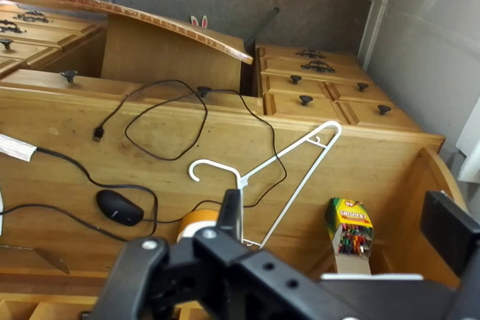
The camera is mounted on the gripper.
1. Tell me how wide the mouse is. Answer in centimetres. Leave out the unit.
5.4
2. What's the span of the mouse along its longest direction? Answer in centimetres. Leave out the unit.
10.5
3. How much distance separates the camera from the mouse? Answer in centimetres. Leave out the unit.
70.9
